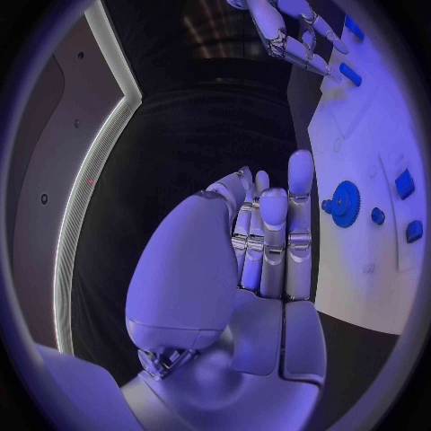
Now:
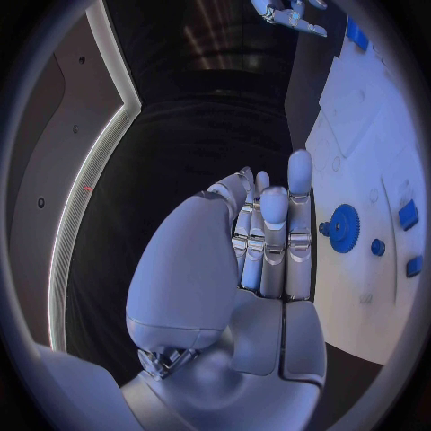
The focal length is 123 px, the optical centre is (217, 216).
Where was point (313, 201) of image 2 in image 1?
[316, 184]
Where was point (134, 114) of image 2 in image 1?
[135, 105]
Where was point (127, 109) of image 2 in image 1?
[128, 101]
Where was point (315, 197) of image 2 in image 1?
[317, 180]
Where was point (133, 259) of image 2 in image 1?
[137, 249]
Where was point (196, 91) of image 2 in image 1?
[196, 80]
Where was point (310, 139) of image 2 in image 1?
[312, 124]
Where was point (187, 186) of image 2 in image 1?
[190, 174]
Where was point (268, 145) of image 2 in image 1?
[271, 132]
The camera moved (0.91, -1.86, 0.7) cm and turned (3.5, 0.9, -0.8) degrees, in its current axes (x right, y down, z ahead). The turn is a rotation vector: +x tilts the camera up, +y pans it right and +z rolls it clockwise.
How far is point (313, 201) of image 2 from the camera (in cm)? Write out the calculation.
In image 1: (316, 184)
Lens distortion: too large to triangulate
Estimated depth ~ 23.2 cm
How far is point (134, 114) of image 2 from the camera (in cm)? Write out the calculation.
In image 1: (135, 105)
Lens distortion: too large to triangulate
Estimated depth ~ 102.5 cm
